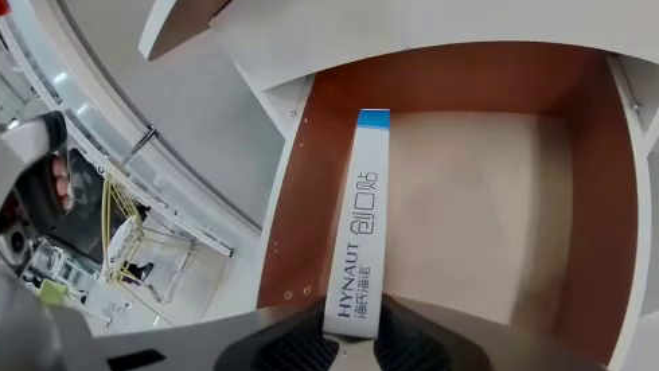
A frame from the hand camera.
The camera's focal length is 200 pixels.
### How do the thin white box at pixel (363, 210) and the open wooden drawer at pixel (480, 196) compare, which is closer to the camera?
thin white box

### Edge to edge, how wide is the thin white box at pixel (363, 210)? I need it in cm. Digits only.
2

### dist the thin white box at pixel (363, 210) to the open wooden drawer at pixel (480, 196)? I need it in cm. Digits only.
15

